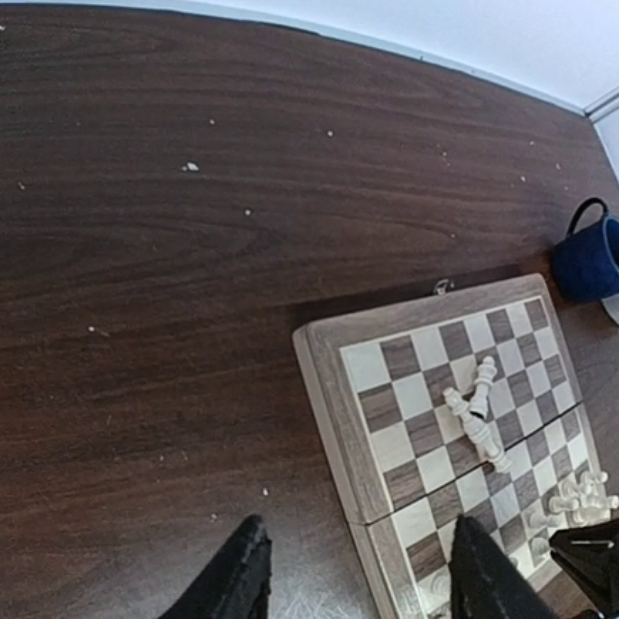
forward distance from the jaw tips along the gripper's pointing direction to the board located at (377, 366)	224 mm
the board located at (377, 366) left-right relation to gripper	Right
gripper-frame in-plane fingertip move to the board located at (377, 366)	Right 11 mm, down 102 mm
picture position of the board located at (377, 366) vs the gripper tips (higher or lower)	Higher
